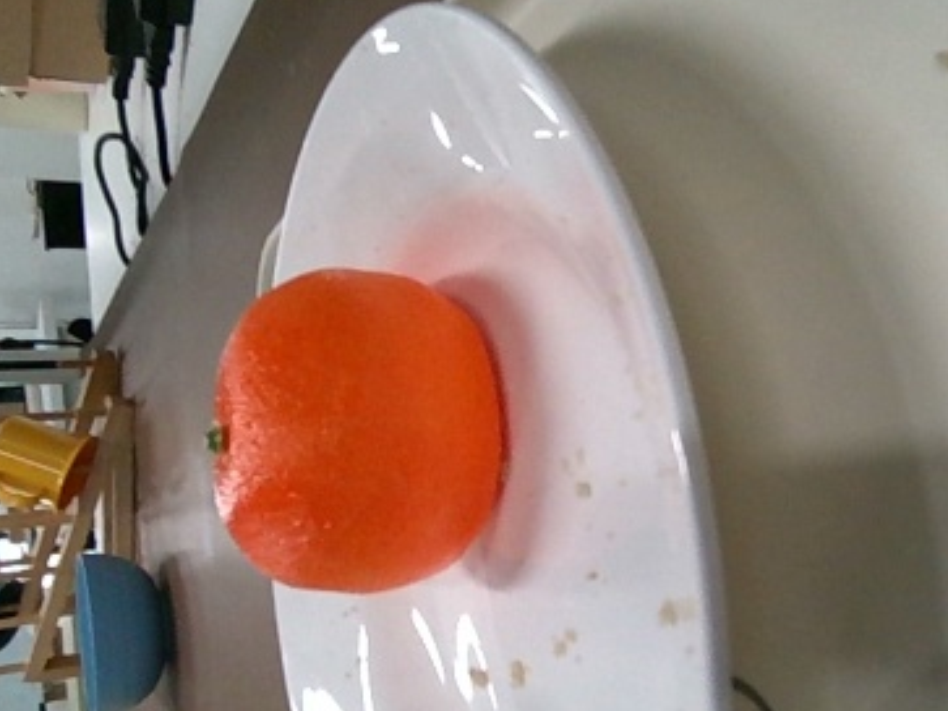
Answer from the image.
[INFO] breadth of the orange near 359,443: 5.8 cm
